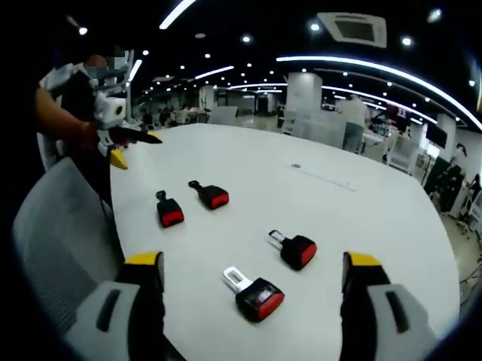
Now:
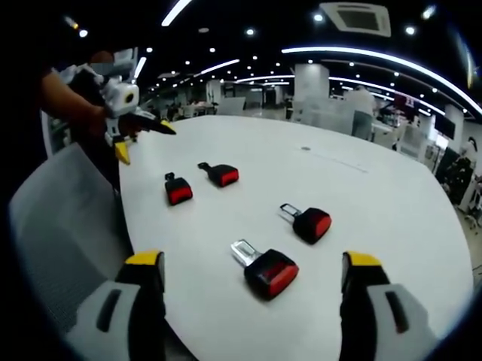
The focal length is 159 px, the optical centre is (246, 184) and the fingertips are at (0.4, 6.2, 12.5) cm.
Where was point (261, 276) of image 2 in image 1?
[251, 302]
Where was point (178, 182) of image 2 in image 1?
[170, 204]
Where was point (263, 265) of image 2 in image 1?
[253, 292]
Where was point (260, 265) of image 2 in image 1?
[250, 291]
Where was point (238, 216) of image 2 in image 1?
[228, 241]
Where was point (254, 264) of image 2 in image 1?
[244, 291]
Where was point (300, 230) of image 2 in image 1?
[287, 257]
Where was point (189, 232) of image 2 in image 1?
[182, 256]
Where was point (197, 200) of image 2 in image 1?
[188, 223]
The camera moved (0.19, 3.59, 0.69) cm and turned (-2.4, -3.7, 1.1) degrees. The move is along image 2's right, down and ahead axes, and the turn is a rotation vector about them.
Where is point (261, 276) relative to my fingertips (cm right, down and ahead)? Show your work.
Match in image 1: (251, 302)
Lens distortion: too large to triangulate
Depth ≈ 13.9 cm
Right of the camera ≈ 1.6 cm
Down from the camera ≈ 9.1 cm
Offset = (right, down, depth) - fingertips = (1.6, 9.1, 13.9) - (0.4, 6.2, 12.5) = (1.2, 2.9, 1.4) cm
Between the fingers? no
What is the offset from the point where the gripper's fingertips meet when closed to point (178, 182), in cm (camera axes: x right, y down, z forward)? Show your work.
Match in image 1: (170, 204)
Lens distortion: too large to triangulate
Depth ≈ 30.9 cm
Right of the camera ≈ -13.9 cm
Down from the camera ≈ -0.5 cm
Offset = (right, down, depth) - fingertips = (-13.9, -0.5, 30.9) - (0.4, 6.2, 12.5) = (-14.3, -6.7, 18.4) cm
Between the fingers? no
